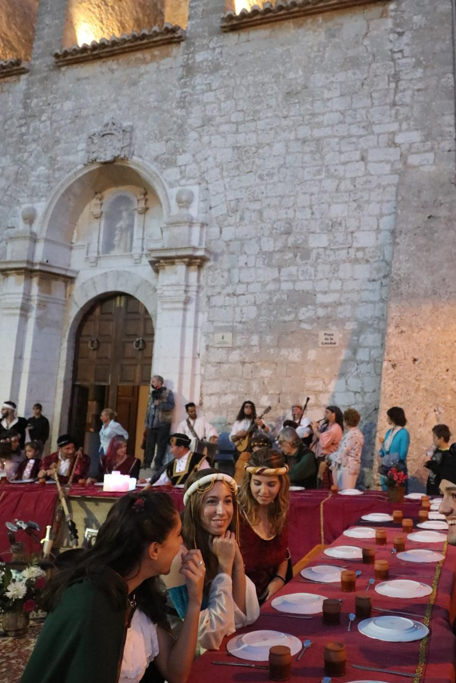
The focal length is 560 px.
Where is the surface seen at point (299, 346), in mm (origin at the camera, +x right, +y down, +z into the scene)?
(1114, 75, 8569)

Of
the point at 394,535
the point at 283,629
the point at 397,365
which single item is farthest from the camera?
the point at 397,365

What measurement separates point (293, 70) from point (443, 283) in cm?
457

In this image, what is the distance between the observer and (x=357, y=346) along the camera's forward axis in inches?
323

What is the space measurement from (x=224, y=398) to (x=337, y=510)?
13.7ft

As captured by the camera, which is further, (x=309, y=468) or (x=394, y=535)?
(x=309, y=468)

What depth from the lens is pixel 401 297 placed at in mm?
7625

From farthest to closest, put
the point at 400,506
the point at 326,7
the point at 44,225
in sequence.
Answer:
the point at 44,225 → the point at 326,7 → the point at 400,506

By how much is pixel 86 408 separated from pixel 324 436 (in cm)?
556

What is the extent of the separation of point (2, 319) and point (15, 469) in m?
4.25

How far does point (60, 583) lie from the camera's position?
1758 mm

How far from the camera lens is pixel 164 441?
8.87m

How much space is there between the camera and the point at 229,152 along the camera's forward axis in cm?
946

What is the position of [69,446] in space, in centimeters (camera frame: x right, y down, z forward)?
(-172, 114, 634)

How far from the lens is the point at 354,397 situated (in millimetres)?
8121

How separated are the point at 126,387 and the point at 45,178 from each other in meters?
4.32

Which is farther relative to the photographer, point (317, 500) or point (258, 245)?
point (258, 245)

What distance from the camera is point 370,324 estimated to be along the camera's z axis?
26.8 ft

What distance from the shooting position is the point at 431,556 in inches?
122

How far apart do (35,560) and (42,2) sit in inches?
446

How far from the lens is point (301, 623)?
7.46 feet

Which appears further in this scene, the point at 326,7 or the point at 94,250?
the point at 94,250

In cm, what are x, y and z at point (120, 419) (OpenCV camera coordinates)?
(-196, 143, 1054)
